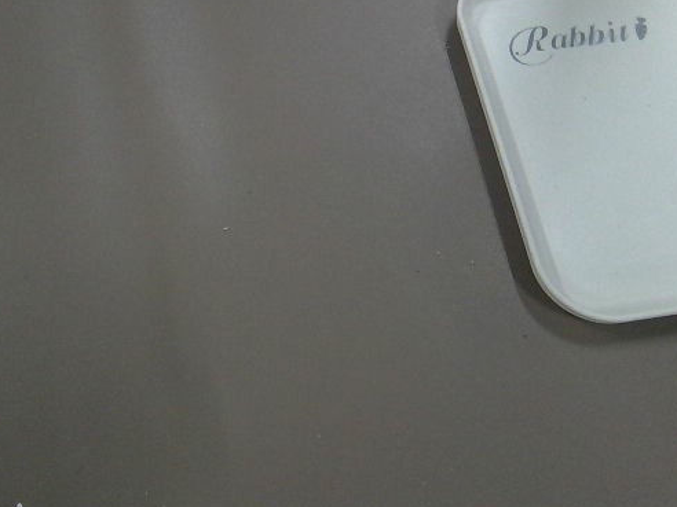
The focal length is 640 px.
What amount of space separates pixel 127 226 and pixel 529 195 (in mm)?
209

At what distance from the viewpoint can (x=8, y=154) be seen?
33.5cm

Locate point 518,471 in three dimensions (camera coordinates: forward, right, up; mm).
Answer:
(289, 79, -97)

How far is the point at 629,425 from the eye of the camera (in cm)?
30.0

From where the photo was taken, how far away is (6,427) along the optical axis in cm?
28.2

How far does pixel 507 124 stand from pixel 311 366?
0.563ft

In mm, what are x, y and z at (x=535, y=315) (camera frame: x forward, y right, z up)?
(318, 96, -30)

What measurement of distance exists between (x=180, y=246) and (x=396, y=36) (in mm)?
179

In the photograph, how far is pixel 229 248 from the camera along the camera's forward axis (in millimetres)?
322

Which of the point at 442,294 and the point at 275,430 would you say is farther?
the point at 442,294

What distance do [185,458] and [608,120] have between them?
0.284 meters

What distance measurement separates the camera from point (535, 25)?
0.383m

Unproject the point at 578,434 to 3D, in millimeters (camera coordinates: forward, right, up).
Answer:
(297, 108, -82)

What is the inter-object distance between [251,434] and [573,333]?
0.160 meters

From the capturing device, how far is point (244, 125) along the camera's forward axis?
35.0 centimetres

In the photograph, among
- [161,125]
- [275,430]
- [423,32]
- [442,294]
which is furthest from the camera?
[423,32]

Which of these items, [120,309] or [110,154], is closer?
[120,309]

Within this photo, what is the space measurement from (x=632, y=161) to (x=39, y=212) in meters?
0.314

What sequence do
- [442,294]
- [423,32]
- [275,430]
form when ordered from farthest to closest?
[423,32] > [442,294] > [275,430]

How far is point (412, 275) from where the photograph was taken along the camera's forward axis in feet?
1.056

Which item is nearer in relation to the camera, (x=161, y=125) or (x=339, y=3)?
(x=161, y=125)

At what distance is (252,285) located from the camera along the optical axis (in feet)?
1.034

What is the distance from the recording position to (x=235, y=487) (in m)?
0.279
